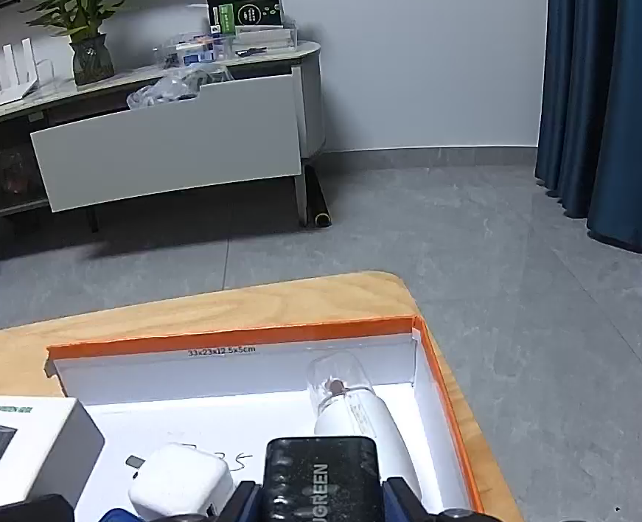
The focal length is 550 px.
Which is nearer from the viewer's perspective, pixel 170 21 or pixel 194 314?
pixel 194 314

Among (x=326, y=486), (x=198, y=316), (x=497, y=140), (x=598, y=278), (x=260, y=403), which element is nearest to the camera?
(x=326, y=486)

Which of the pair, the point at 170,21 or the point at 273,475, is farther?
the point at 170,21

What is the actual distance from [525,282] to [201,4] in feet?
3.714

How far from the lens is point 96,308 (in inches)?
44.73

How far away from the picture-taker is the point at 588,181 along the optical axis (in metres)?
1.363

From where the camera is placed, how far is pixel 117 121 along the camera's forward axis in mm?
1104

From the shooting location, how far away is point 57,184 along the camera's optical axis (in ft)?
3.779

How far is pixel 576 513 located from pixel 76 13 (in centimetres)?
146.0

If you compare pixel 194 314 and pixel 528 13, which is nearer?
pixel 194 314

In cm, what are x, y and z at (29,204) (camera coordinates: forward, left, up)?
(127.7, 74.4, 17.2)

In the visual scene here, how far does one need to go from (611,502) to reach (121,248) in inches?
48.74

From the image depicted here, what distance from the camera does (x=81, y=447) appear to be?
0.543 ft

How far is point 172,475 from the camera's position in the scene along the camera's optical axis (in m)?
0.236

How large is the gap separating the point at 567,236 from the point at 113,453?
129.6 centimetres

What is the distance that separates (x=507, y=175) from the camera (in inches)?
65.08

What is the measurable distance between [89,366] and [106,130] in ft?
3.069

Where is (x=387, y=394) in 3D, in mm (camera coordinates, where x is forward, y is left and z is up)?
(298, -37, -73)

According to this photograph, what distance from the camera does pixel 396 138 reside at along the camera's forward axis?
66.08 inches

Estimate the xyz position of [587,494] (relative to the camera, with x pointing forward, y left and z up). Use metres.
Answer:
(0.655, -0.378, -0.312)

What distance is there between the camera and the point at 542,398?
0.827 metres

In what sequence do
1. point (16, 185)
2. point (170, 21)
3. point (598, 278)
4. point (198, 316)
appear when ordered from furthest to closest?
1. point (170, 21)
2. point (16, 185)
3. point (598, 278)
4. point (198, 316)

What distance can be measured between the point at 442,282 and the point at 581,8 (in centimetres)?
81.7
